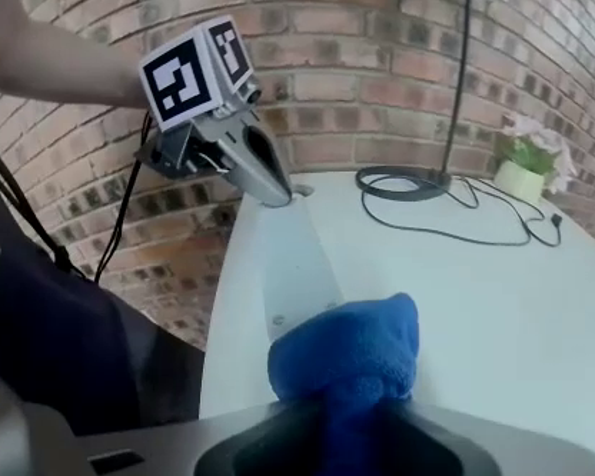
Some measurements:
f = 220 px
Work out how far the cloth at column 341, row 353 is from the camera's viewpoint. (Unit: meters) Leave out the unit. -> 0.090
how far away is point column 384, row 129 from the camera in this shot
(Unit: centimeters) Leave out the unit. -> 41.7
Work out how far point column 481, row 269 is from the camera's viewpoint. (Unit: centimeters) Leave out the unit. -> 19.4
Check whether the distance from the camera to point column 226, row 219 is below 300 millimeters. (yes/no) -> no
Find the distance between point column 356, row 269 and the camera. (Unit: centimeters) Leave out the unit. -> 21.5
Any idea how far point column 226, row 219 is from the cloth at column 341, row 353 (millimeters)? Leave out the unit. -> 472
